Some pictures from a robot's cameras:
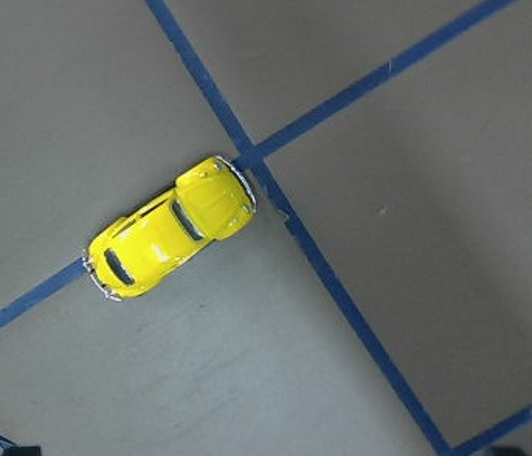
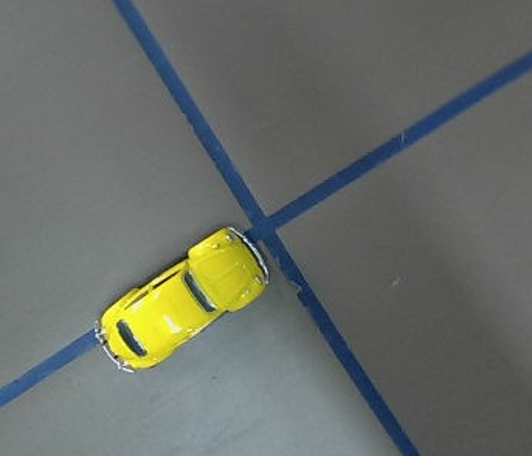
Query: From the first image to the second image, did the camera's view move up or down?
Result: up
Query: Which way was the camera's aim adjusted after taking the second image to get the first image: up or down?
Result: down
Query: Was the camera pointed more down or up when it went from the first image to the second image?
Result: up
